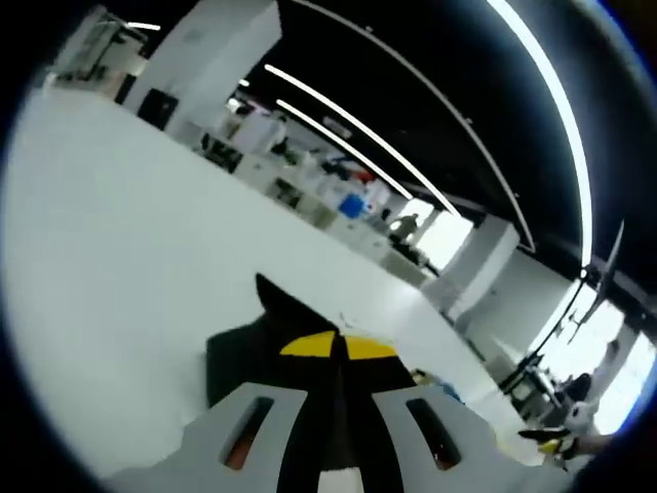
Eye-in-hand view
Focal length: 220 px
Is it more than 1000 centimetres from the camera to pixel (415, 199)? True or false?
False.
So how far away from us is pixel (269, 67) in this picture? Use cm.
Estimated at 345.8 centimetres.
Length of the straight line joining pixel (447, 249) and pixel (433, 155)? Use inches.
The distance is about 91.0 inches.
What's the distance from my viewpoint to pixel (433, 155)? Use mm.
The depth is 3813 millimetres.
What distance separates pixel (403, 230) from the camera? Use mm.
That's 4657 millimetres.
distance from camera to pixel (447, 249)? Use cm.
I'd estimate 488.0 centimetres.
